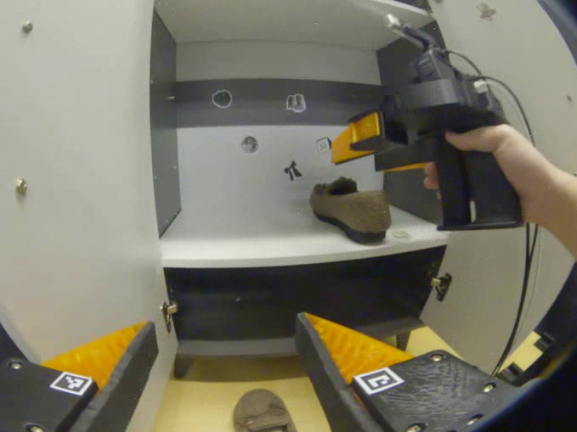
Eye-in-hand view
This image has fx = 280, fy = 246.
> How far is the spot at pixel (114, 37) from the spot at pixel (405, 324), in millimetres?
Best guess: 748 millimetres.
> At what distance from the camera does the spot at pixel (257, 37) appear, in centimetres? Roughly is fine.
55 centimetres from the camera.
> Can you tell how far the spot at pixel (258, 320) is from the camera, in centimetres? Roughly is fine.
Around 55 centimetres.
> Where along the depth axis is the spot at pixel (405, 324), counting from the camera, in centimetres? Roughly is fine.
Roughly 53 centimetres from the viewpoint.
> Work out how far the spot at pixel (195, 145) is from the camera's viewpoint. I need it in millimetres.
Roughly 627 millimetres.
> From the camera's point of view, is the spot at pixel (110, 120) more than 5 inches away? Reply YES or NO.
YES
